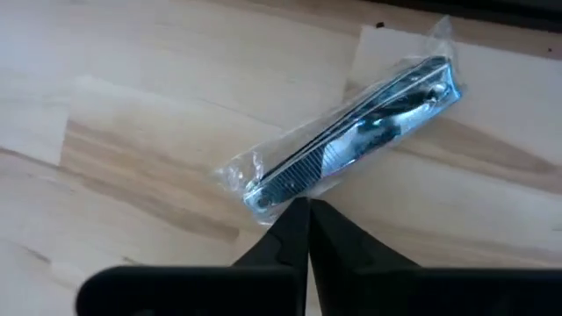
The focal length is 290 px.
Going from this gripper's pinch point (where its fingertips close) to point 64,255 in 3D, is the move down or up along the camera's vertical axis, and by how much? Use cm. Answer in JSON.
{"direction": "down", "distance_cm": 2.8}

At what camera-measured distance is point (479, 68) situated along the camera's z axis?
0.095 meters

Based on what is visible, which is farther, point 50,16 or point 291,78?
point 50,16

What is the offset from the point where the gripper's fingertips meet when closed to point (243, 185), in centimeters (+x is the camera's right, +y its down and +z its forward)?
(-2.6, -0.8, 0.5)

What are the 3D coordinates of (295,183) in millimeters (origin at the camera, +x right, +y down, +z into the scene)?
(5, 9, 107)

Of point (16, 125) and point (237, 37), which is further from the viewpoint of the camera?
point (16, 125)

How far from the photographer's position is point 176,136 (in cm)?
12.0

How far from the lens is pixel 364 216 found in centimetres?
10.6

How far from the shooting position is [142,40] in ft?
0.395

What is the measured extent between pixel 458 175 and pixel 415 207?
1.8cm

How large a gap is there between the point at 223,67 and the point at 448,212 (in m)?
0.100

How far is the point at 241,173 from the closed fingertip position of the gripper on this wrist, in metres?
0.030

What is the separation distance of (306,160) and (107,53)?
3.93 inches

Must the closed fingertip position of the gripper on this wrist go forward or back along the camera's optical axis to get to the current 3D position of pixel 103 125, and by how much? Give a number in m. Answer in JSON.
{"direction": "forward", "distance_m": 0.018}

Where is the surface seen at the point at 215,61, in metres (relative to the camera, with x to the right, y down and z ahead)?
(-0.027, -0.039, 0.114)

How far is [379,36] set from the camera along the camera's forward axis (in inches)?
3.97

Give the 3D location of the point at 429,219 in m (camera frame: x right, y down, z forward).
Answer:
(0.053, 0.021, 0.101)

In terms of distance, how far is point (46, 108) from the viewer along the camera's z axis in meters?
0.133

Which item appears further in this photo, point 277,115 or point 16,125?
point 16,125

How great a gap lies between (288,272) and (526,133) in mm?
101

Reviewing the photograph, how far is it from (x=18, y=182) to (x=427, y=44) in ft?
0.628

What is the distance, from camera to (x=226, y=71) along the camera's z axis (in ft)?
0.372

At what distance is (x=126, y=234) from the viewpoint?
0.128 m

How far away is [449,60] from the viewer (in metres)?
0.095

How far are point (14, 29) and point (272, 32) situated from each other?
12.6 centimetres
